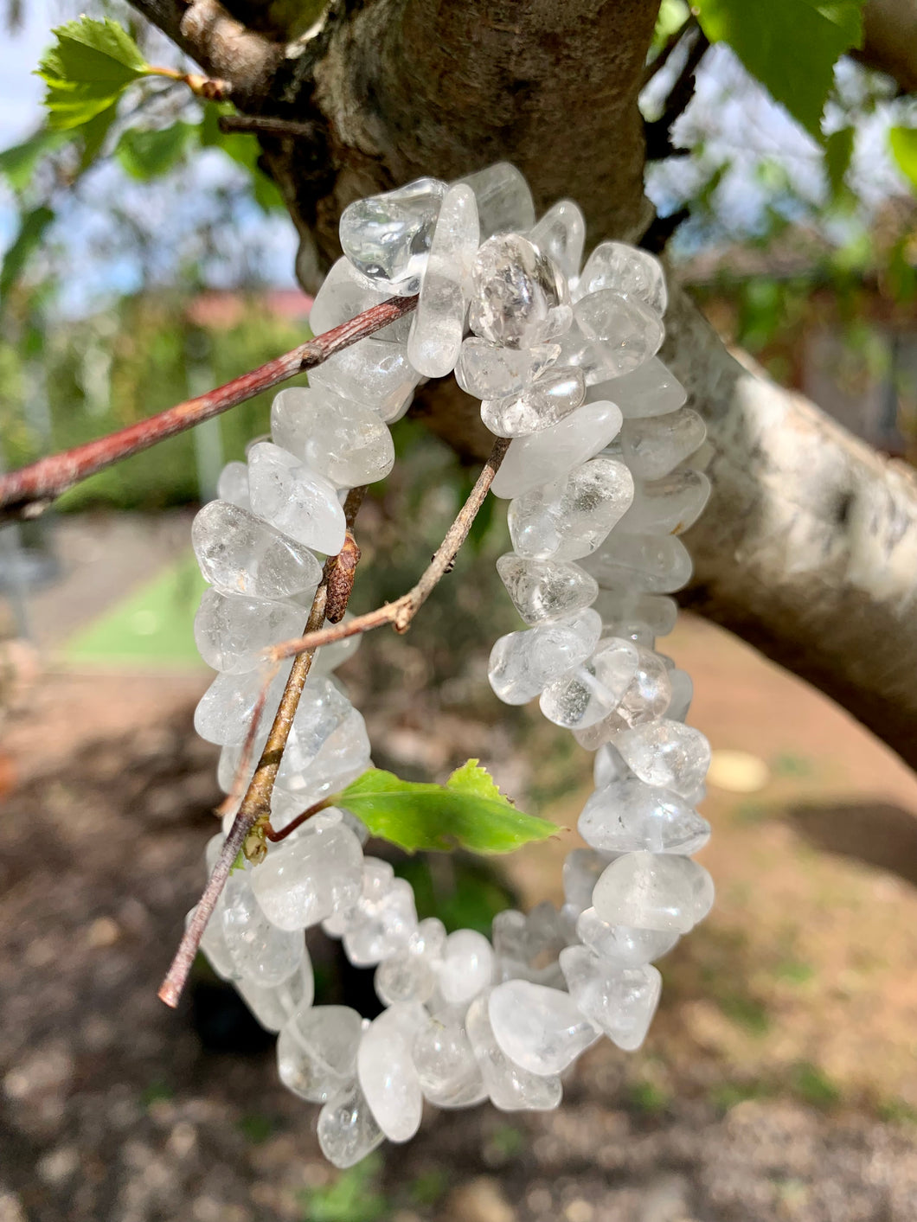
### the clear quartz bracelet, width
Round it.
Roughly 5 centimeters

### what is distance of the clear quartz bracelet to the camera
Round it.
Roughly 10 centimeters

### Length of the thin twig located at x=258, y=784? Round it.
Roughly 4 centimeters

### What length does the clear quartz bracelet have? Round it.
Roughly 9 centimeters

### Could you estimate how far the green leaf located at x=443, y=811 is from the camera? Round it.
Roughly 10 centimeters

